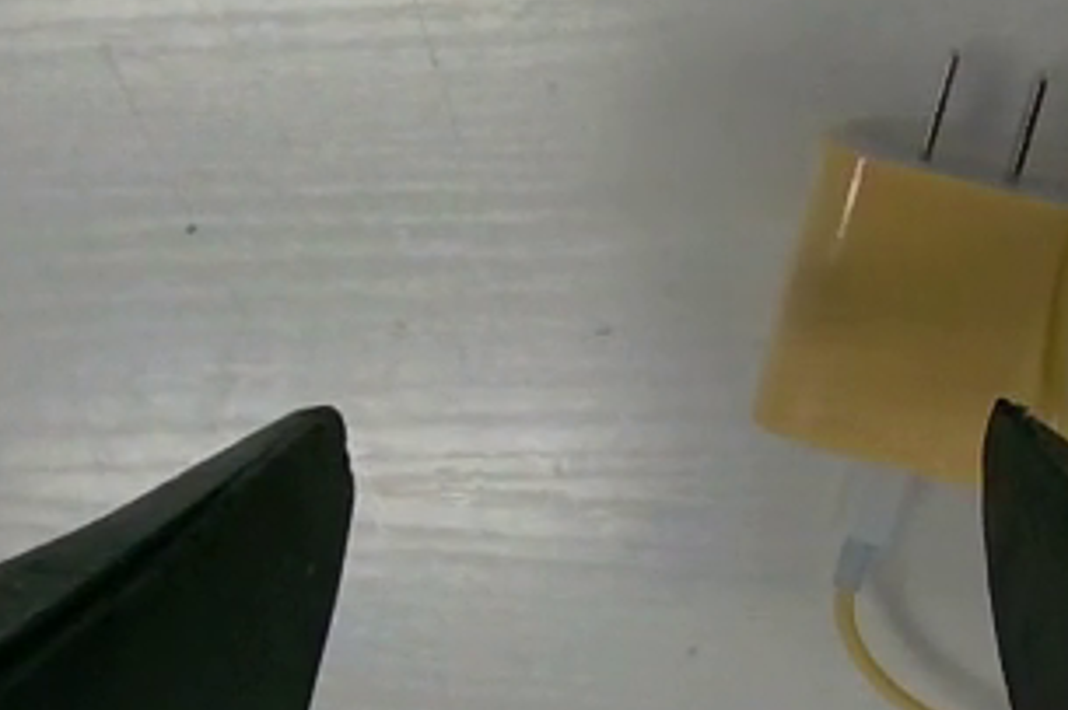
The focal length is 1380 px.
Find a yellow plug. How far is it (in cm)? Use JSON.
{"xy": [915, 306], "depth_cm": 18.4}
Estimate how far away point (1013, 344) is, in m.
0.184
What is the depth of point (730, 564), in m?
0.224
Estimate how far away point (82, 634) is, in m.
0.088
